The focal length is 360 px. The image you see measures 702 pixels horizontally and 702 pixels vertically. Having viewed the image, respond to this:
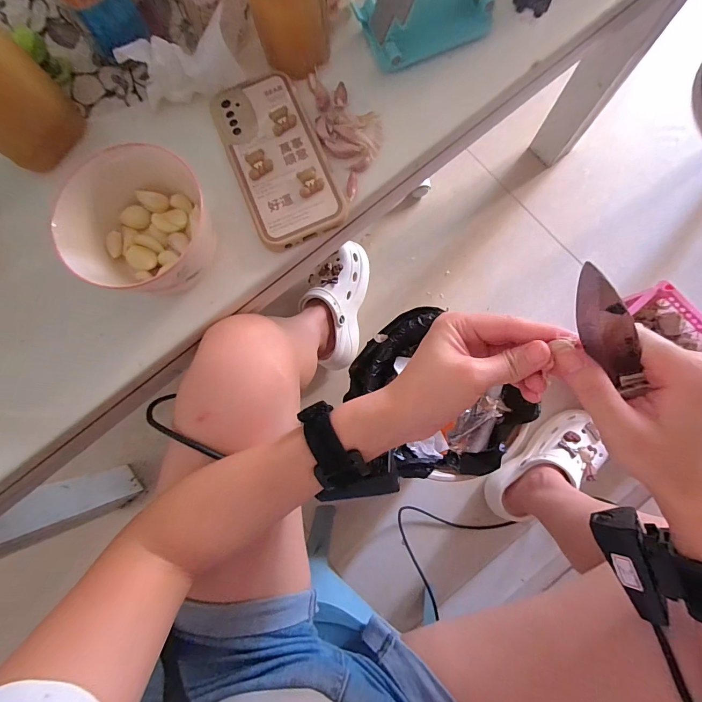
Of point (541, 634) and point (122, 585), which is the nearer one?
point (122, 585)

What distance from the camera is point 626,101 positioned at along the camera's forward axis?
2.800ft

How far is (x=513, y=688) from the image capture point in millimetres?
307

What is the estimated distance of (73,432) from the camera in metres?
0.311

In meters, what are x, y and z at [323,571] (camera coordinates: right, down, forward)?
(-0.040, 0.318, 0.519)

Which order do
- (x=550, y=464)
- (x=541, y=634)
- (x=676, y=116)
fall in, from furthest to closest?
1. (x=676, y=116)
2. (x=550, y=464)
3. (x=541, y=634)

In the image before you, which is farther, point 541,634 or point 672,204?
point 672,204

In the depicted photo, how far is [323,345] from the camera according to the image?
68.3 centimetres

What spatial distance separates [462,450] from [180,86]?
21.19 inches

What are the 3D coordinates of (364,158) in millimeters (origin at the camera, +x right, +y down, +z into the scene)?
(12, -168, 315)

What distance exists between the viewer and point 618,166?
2.673 ft

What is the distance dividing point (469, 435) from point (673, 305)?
0.491m

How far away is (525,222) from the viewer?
2.616 feet

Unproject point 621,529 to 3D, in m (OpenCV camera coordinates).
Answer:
(0.191, 0.126, 0.254)

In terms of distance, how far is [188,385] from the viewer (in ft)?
0.963

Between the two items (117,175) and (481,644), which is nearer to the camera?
(117,175)

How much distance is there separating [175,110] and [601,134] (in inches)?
36.64

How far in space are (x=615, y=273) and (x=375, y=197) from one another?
713 millimetres

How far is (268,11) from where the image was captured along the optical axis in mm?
286

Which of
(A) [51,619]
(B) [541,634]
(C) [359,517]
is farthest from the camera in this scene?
(C) [359,517]

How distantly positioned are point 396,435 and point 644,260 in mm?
851

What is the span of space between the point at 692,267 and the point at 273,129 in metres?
0.926

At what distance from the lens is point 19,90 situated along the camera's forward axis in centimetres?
28.9
